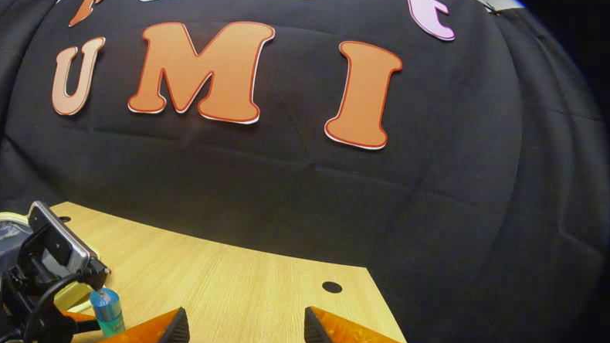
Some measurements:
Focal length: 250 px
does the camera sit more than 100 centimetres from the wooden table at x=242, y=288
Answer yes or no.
No.
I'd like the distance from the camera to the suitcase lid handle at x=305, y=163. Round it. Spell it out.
Suitcase lid handle not found.
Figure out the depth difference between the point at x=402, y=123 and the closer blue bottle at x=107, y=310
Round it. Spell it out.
Forty-one centimetres.
